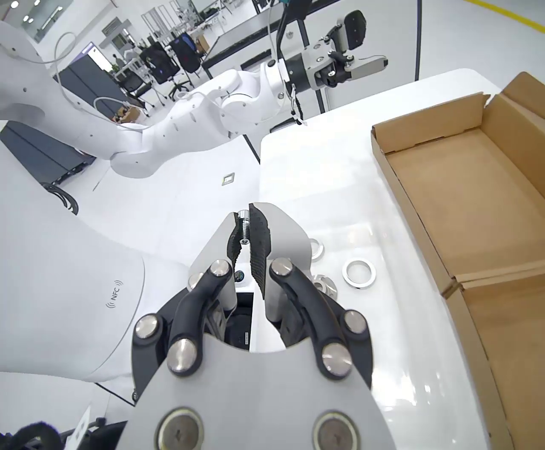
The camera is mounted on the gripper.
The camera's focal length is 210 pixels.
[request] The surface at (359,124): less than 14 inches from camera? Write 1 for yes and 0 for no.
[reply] 0
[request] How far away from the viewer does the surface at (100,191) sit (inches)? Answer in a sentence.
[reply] The surface at (100,191) is at a depth of 122.9 inches.
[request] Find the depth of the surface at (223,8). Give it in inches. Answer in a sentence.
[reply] The picture puts the surface at (223,8) at a depth of 157.5 inches.
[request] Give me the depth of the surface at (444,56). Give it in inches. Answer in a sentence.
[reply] The estimated depth of the surface at (444,56) from the camera is 58.0 inches.
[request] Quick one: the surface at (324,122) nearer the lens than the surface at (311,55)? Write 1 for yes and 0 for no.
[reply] 0
